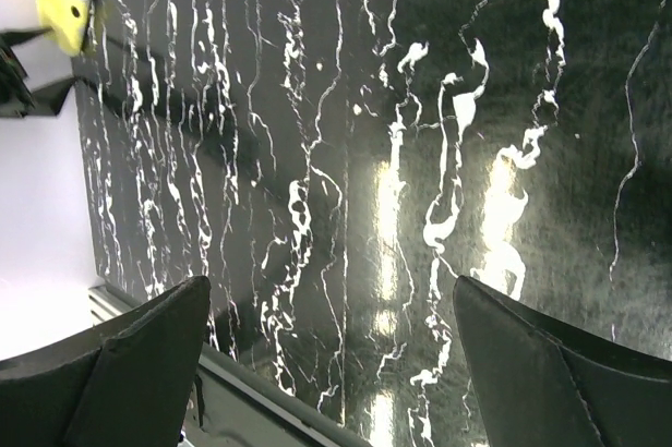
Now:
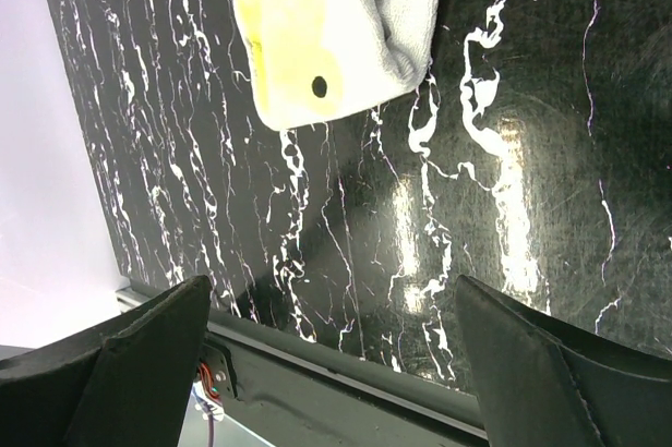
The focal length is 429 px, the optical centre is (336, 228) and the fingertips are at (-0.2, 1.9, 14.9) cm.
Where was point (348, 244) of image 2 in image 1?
[343, 312]
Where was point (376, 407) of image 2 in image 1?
out of view
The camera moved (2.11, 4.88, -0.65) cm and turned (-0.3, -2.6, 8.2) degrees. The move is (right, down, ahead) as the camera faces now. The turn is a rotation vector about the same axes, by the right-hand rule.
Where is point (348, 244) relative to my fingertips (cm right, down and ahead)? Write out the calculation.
In image 1: (343, 312)
Lens distortion: small
Without the rotation = (343, 312) rotated by (0.3, 2.6, -8.2) degrees = (374, 307)
Disparity in y = 307 - 244 = 63 px
Pixels from centre = 307 - 228 = 79 px
Depth = (focal length × move down - pixels from centre × move ahead) / disparity = (429 × 4.88 - 79 × (-0.65)) / 63 = (2093.52 - (-51.35)) / 63 = 2144.87 / 63 = 34.0 cm
Right of the camera = (x - centre x) × depth / focal length = (348 - 336) × 34.0 / 429 = 1.0 cm
Down from the camera = (y - centre y) × depth / focal length = (244 - 228) × 34.0 / 429 = 1.3 cm
From the fingertips = (right, down, depth) - fingertips = (1.0, 1.3, 34.0) - (-0.2, 1.9, 14.9) = (1.2, -0.6, 19.1) cm
Would closing now pinch that exact spot? no
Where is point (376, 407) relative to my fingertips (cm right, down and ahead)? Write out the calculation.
In image 1: out of view, so can't triangulate
Estimated depth ≈ 36.7 cm
Right of the camera = (x - centre x) × depth / focal length = (376 - 336) × 36.7 / 429 = 3.4 cm
Down from the camera = (y - centre y) × depth / focal length = (407 - 228) × 36.7 / 429 = 15.3 cm
From the fingertips = (right, down, depth) - fingertips = (3.4, 15.3, 36.7) - (-0.2, 1.9, 14.9) = (3.6, 13.4, 21.8) cm
Would closing now pinch that exact spot? no
